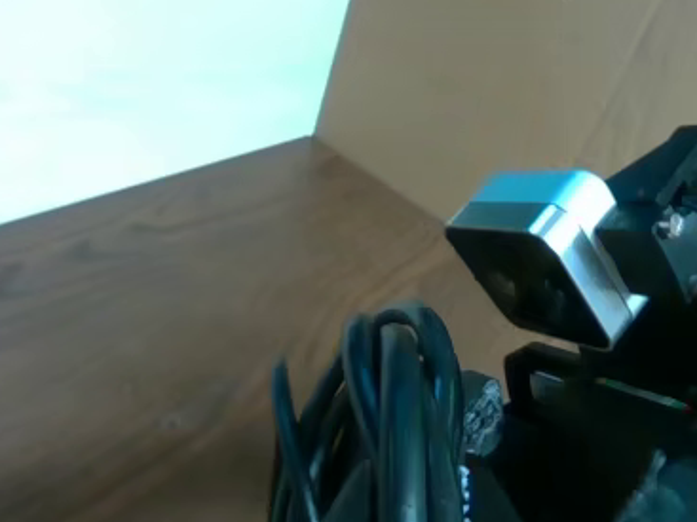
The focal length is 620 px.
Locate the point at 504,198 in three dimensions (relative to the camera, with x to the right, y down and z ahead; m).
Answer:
(0.040, -0.016, 0.154)

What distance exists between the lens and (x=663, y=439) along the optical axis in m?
0.14

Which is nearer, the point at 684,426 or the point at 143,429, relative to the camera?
the point at 684,426

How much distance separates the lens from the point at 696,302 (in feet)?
0.44

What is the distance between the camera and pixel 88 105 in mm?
697

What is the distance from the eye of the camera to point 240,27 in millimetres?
802

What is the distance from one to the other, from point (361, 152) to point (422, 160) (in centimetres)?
11.2

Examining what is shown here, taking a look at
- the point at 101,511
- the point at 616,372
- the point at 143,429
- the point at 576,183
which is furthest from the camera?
the point at 143,429

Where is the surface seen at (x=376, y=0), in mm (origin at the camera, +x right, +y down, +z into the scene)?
(45, -380, 917)

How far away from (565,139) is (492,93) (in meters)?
0.12

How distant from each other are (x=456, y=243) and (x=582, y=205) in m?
0.04

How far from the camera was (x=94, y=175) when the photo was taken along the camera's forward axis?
0.75 metres

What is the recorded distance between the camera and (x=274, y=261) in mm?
769

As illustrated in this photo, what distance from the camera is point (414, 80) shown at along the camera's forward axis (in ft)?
3.03

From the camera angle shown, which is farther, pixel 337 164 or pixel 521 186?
pixel 337 164

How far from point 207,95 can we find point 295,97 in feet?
0.58

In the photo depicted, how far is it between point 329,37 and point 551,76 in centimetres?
34.2

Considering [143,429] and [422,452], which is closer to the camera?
[422,452]

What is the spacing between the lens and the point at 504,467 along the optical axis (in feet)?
0.62

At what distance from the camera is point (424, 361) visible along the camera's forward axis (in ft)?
0.31

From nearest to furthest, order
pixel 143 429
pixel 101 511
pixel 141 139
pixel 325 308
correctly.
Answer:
pixel 101 511
pixel 143 429
pixel 325 308
pixel 141 139

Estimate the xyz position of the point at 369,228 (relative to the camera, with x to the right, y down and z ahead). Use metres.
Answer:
(0.032, -0.046, 0.884)

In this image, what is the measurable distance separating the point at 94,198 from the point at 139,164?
0.223 feet
